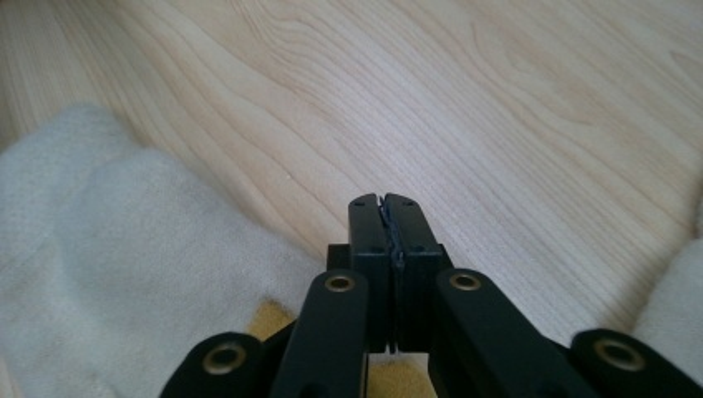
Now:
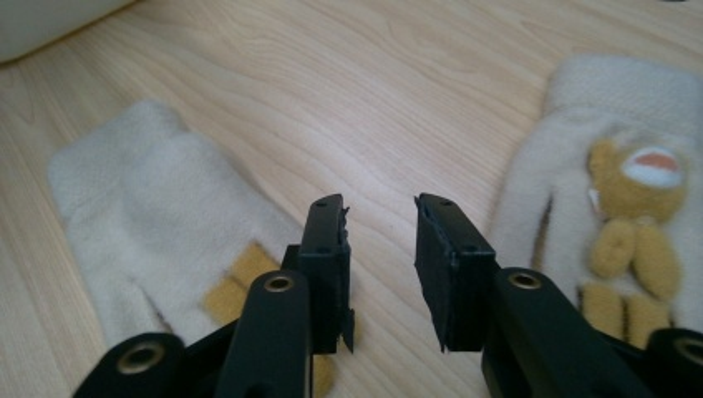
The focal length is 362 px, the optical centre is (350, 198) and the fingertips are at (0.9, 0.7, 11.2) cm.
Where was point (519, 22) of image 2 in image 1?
[667, 52]
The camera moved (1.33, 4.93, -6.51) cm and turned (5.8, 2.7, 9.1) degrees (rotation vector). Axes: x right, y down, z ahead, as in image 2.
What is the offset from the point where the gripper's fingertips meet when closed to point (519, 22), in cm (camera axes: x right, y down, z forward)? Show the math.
In image 1: (667, 52)
Lens distortion: small
Corrected for the turn = (667, 52) rotated by (-5.8, -2.7, -9.1) degrees = (605, 55)
Parallax in x = 605 - 519 = 86 px
Pixels from centre = 605 - 350 = 255 px
Depth = (focal length × move right - pixels from centre × move ahead) / parallax = (362 × 1.33 - 255 × (-6.51)) / 86 = (481.46 - (-1660.05)) / 86 = 2141.51 / 86 = 24.9 cm
Right of the camera ≈ 11.7 cm
Down from the camera ≈ -12.3 cm
Offset = (right, down, depth) - fingertips = (11.7, -12.3, 24.9) - (0.9, 0.7, 11.2) = (10.8, -13.0, 13.7) cm
Between the fingers? no
